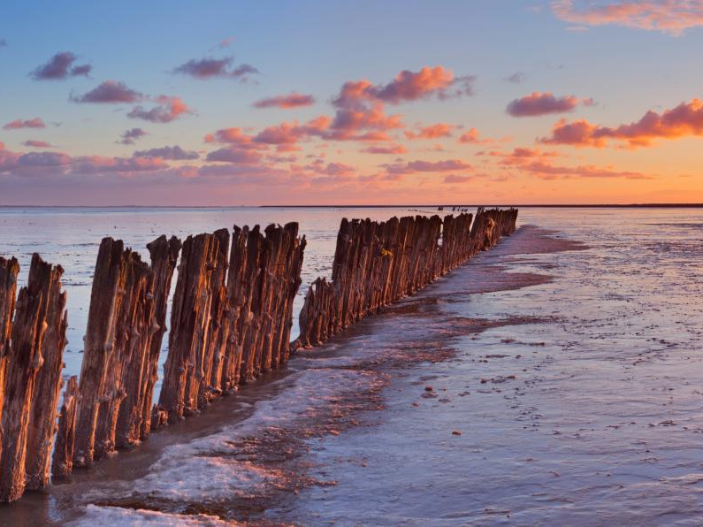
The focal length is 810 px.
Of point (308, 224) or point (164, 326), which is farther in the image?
point (308, 224)

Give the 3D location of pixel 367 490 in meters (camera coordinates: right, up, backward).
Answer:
(0.12, -1.64, -5.88)

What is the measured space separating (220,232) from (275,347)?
249cm

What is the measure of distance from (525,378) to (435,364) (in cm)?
145

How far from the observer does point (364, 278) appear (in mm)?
14764

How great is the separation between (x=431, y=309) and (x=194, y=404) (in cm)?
899

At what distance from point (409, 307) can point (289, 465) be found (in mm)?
10481

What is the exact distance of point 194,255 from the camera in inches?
310

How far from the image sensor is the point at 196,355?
797 cm

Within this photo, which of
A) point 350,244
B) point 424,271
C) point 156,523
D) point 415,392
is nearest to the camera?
point 156,523

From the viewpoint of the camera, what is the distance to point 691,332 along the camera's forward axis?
480 inches

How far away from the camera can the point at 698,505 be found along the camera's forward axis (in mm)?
5366

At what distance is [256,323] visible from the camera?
9542mm

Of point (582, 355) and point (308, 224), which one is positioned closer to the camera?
point (582, 355)

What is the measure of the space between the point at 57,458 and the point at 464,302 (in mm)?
11972

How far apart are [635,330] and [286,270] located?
18.8 feet

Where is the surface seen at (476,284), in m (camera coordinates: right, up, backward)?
(3.25, -0.54, -21.11)

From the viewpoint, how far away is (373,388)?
9153 millimetres

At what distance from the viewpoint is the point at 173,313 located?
25.5 feet

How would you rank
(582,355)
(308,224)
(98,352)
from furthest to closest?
(308,224)
(582,355)
(98,352)

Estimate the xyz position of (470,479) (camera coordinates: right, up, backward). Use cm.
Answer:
(89, -161, -603)

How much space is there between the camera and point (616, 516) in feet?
17.3

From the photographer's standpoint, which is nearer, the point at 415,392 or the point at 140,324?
the point at 140,324
